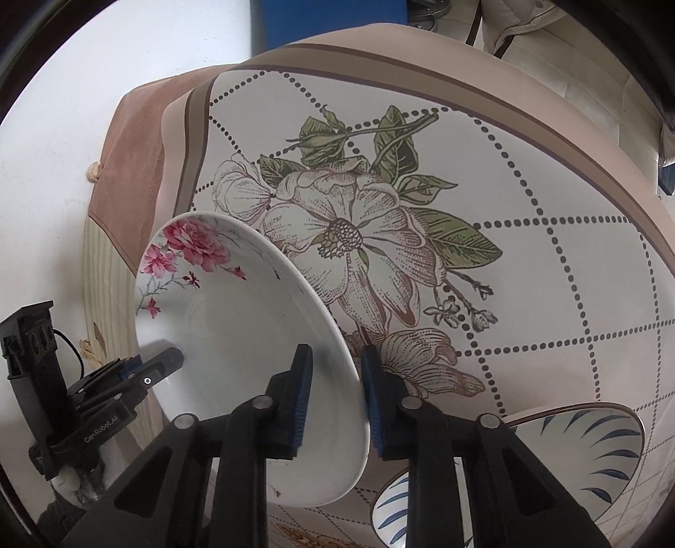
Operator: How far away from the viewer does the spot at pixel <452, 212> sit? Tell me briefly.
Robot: I'd say 0.095 meters.
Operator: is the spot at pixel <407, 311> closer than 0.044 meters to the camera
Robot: no
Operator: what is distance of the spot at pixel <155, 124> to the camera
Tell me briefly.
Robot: 0.167 meters.
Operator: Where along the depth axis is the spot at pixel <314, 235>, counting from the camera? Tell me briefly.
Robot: Estimated at 0.122 meters.
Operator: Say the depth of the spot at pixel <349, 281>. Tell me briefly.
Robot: 0.119 meters, roughly.
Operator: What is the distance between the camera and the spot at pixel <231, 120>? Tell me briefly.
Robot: Around 0.126 meters.
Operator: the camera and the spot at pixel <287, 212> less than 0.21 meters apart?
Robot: yes
